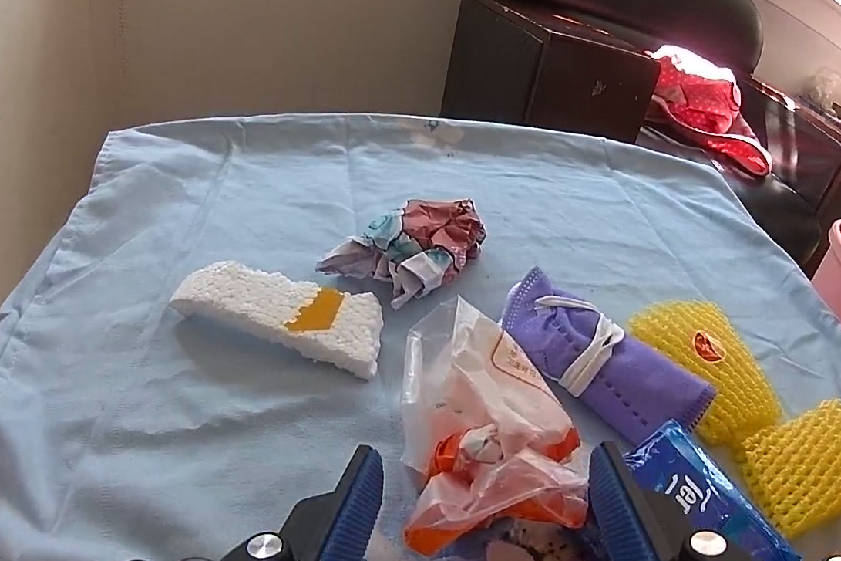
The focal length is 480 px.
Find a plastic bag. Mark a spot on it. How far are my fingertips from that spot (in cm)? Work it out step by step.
Where the fingertips would meet: at (488, 459), depth ≈ 13.1 cm
Plastic bag: at (491, 439), depth ≈ 12.8 cm
Ahead = object depth - fingertip depth = 12.8 - 13.1 = -0.3 cm
Right of the fingertips ≈ 0.1 cm
Down from the fingertips ≈ -0.6 cm
Straight-line distance = √(ahead² + right² + down²) = √((-0.3)² + 0.1² + (-0.6)²) = 0.7 cm
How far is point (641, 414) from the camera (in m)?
0.175
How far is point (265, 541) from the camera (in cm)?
7.3
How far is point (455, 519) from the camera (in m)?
0.115
